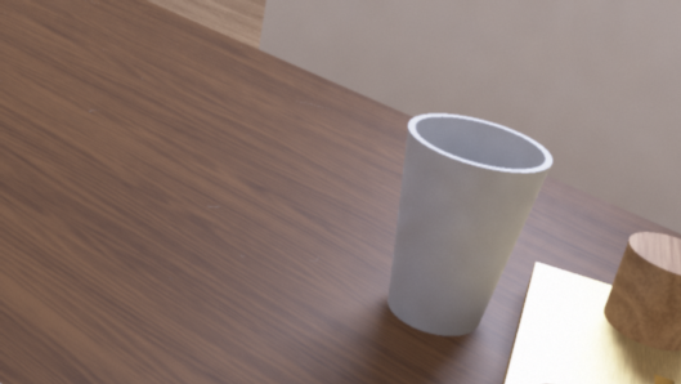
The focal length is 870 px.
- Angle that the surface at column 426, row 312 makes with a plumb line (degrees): 6
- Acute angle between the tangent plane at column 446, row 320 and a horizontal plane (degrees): 83
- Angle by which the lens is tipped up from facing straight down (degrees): 67
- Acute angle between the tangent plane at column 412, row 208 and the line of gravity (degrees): 6
